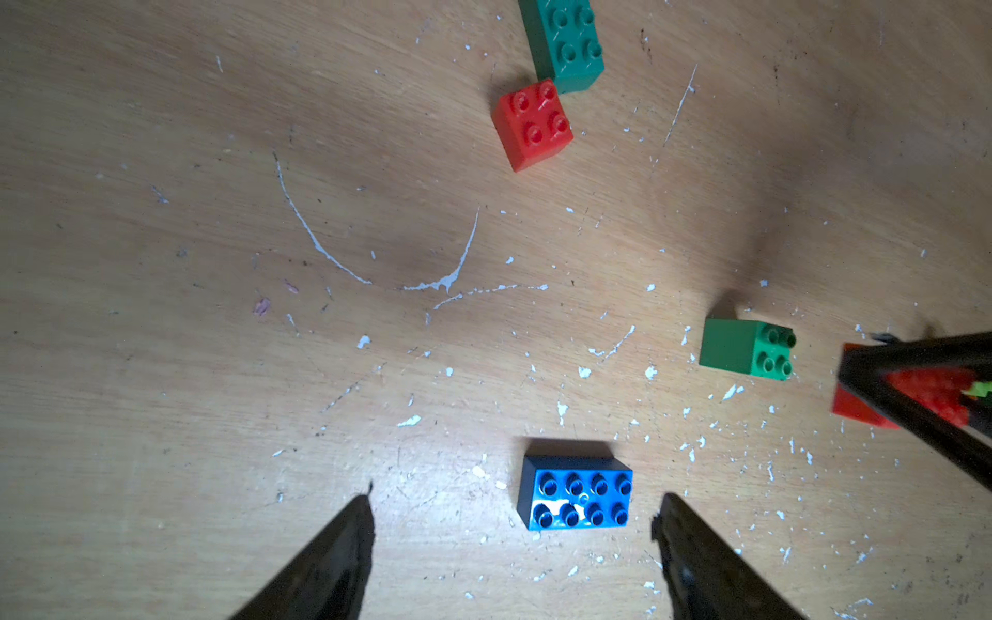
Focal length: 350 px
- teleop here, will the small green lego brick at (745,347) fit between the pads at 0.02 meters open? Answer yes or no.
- No
